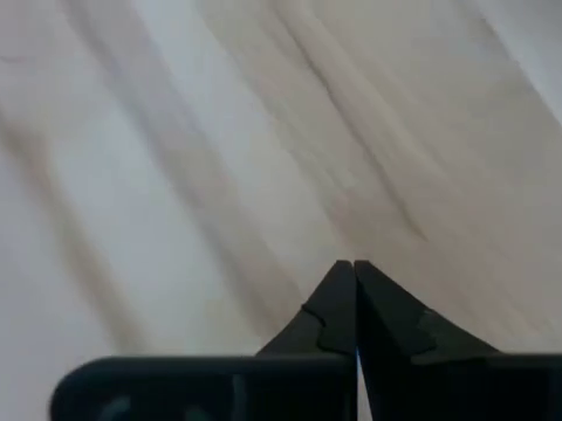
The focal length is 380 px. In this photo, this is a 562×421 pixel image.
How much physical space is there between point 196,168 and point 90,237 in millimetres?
49

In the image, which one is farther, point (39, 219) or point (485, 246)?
point (39, 219)

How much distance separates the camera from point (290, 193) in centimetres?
14.6

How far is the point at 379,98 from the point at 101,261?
12.5 centimetres

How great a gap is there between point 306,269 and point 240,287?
0.026m

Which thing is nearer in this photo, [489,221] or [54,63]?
[489,221]

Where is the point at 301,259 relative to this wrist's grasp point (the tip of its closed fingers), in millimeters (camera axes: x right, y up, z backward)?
(-13, 2, -36)

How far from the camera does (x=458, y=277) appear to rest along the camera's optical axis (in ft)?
0.446

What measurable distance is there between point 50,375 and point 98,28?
138 millimetres

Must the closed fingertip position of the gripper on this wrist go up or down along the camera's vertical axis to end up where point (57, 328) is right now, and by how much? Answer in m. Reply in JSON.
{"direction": "down", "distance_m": 0.025}

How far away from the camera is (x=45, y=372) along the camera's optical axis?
15.2 cm

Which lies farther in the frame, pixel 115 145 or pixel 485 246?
pixel 115 145

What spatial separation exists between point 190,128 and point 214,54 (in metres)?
0.031

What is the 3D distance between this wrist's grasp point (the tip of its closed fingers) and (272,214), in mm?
50

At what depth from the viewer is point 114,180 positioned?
155 mm

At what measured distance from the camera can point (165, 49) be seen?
0.158 metres

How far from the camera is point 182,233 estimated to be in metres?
0.150

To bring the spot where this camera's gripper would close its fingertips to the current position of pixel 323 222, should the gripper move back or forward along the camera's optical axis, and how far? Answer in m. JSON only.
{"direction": "forward", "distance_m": 0.036}

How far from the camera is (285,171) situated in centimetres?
14.7

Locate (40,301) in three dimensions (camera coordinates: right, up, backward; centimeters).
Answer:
(-9.2, -3.5, -15.5)

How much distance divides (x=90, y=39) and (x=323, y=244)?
126 mm

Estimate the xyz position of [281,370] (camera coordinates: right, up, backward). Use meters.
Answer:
(0.000, -0.015, -0.034)

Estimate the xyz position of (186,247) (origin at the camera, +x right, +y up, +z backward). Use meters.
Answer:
(-0.036, -0.014, -0.150)

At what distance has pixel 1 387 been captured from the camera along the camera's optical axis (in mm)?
153

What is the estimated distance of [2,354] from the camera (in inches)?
6.08
